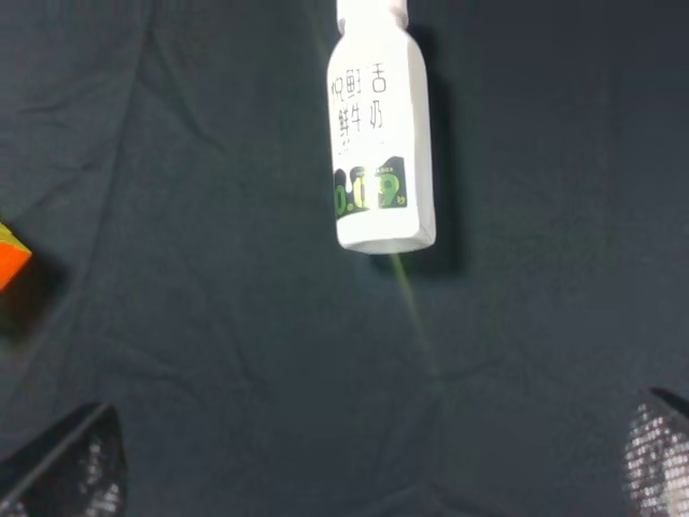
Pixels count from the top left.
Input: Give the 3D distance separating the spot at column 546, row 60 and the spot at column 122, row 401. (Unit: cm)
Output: 31.9 cm.
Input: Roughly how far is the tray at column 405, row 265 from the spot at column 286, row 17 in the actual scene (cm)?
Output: No tray visible.
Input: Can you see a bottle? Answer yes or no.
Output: Yes.
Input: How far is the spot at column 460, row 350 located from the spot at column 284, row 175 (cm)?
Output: 14.6 cm.
